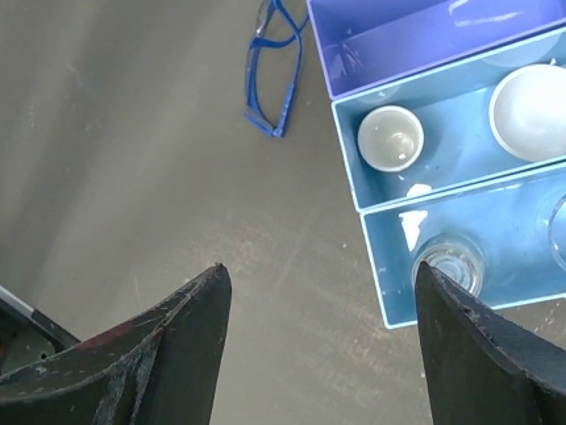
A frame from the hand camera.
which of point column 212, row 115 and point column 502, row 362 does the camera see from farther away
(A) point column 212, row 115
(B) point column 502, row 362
A
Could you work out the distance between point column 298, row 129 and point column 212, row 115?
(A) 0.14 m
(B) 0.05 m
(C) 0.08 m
C
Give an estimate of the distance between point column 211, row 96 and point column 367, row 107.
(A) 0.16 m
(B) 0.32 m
A
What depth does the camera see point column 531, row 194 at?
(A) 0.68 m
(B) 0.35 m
B
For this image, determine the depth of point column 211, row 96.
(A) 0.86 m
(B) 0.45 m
B
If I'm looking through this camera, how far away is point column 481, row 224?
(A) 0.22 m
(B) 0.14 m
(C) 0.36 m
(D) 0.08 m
C
